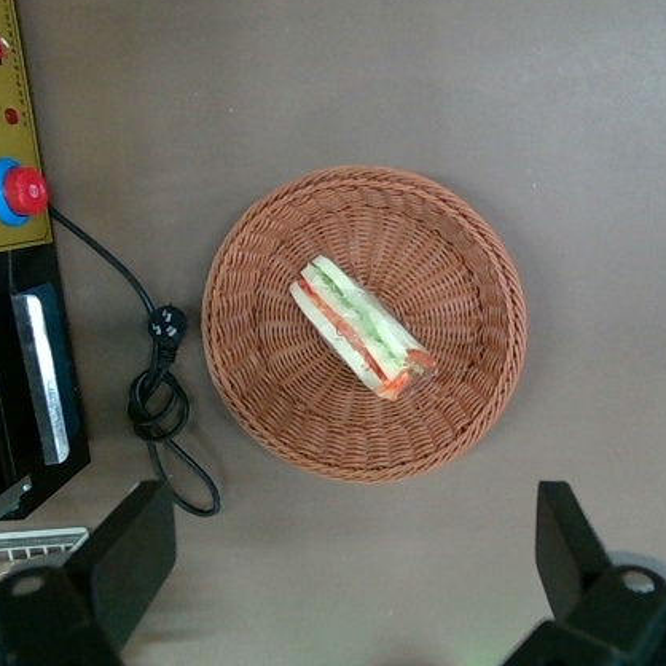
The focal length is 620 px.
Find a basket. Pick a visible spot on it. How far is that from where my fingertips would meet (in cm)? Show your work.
Where the fingertips would meet: pixel (361, 490), depth ≈ 16.3 cm
Basket: pixel (252, 380), depth ≈ 59.1 cm
Forward = object depth - fingertip depth = 59.1 - 16.3 = 42.8 cm
Right of the fingertips ≈ -13.6 cm
Down from the fingertips ≈ 3.2 cm
Distance = √(forward² + right² + down²) = √(42.8² + (-13.6)² + 3.2²) = 45.0 cm
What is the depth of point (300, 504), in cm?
65.0
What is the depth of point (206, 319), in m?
0.56
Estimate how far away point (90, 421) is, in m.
0.64
